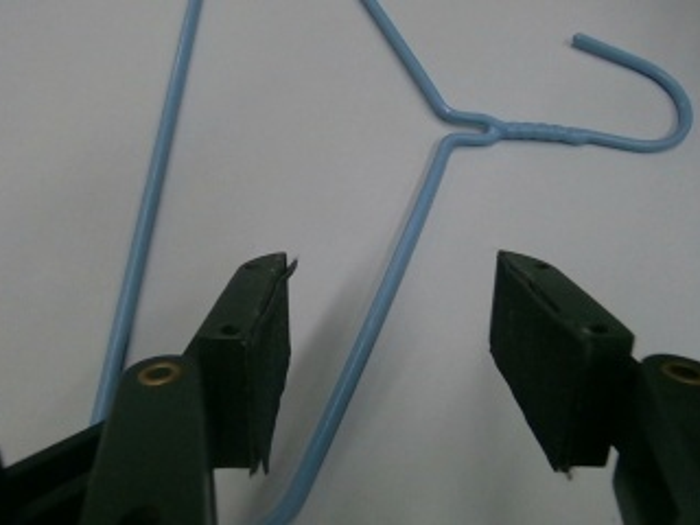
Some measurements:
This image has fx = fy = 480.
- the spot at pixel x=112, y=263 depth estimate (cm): 13.7
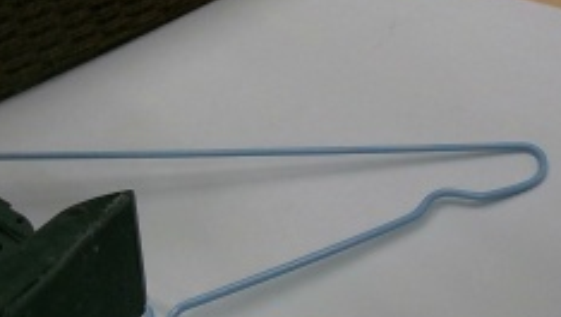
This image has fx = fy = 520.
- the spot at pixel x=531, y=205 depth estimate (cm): 25.4
